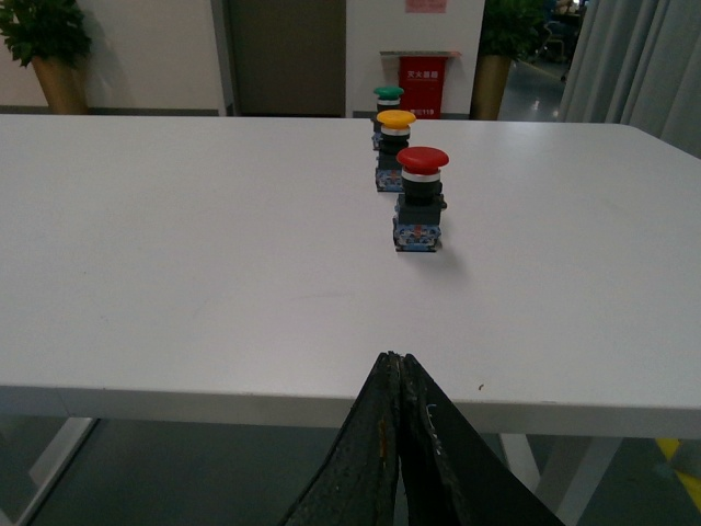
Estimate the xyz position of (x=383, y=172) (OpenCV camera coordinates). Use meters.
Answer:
(0.034, -0.100, 0.452)

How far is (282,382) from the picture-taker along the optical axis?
0.778 feet

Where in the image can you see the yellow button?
[393, 148]

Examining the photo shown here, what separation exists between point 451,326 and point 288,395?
0.370 feet

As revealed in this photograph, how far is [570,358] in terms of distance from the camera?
256mm

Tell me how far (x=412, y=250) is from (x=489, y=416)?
0.511ft

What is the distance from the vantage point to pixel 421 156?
31.9 centimetres

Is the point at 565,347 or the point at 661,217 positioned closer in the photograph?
the point at 565,347

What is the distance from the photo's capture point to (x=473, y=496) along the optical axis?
0.196 feet

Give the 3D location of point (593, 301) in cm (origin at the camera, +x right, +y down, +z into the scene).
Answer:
(17.0, 2.3, 30.4)

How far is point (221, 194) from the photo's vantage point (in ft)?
1.494

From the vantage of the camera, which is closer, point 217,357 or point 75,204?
point 217,357

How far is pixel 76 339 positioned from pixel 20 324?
0.146 feet

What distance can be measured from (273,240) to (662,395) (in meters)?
0.288

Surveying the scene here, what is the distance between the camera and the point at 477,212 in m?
0.422

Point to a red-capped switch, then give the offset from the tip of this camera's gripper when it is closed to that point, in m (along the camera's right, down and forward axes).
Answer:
[422, 202], offset (0.046, -0.073, 0.230)

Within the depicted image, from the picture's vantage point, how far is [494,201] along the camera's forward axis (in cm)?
44.8

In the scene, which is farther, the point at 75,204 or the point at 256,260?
the point at 75,204

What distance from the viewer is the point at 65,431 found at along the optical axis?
1086 mm
